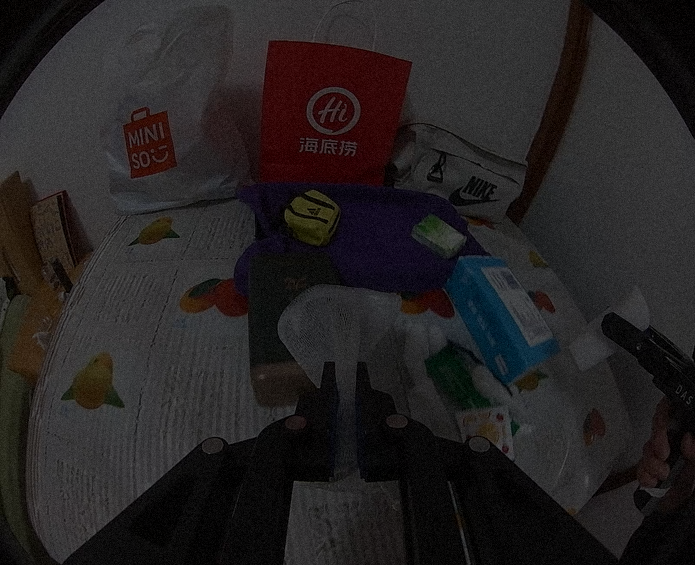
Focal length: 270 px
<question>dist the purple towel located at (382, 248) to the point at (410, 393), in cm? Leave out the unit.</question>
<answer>22.1</answer>
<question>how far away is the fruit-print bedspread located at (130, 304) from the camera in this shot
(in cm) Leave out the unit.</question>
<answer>23.4</answer>
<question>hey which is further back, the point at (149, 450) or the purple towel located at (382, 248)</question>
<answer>purple towel located at (382, 248)</answer>
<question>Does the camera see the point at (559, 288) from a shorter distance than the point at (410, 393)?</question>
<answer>No</answer>
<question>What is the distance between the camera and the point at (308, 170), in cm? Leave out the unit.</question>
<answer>41.9</answer>
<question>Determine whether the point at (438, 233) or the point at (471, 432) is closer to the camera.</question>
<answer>point at (471, 432)</answer>
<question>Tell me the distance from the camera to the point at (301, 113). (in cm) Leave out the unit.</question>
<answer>33.8</answer>
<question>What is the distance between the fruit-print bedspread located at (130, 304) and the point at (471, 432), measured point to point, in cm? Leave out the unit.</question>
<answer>37.3</answer>
